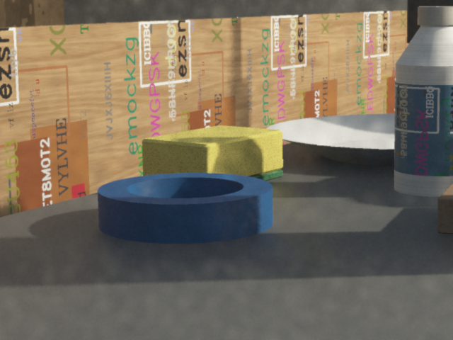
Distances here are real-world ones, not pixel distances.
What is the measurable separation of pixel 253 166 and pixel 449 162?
0.153 m

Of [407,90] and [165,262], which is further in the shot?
[407,90]

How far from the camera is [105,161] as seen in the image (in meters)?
1.352

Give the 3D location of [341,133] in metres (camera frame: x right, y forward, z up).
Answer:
(0.115, 1.035, 0.037)

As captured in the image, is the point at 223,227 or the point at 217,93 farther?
the point at 217,93

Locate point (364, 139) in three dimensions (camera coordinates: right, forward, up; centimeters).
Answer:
(13.7, 102.6, 3.0)

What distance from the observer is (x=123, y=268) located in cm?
56.3

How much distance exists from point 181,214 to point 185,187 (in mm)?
94

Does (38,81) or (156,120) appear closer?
(38,81)

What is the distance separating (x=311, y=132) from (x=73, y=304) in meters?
0.554

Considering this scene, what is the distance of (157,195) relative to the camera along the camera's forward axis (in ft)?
2.305

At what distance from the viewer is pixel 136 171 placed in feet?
4.627

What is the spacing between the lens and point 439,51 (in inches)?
29.14

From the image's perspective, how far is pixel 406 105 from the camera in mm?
753

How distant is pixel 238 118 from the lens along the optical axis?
1.625 meters

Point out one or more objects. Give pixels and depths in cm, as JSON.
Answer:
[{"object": "sponge", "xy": [216, 152], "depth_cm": 76.8}]

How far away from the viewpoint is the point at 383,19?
2063 millimetres

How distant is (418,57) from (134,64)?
697 millimetres
